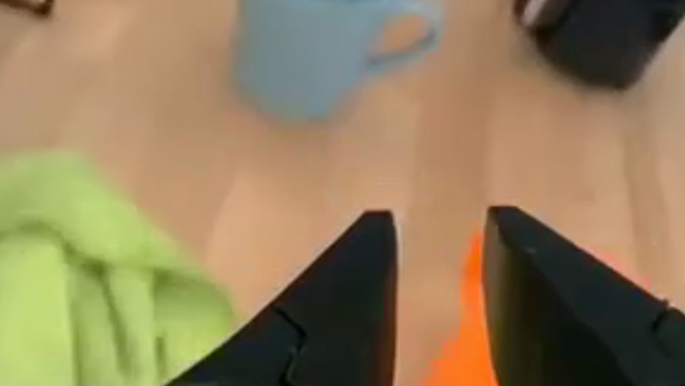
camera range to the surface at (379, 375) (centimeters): 8
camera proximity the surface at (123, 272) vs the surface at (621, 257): surface at (123, 272)
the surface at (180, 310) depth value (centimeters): 35
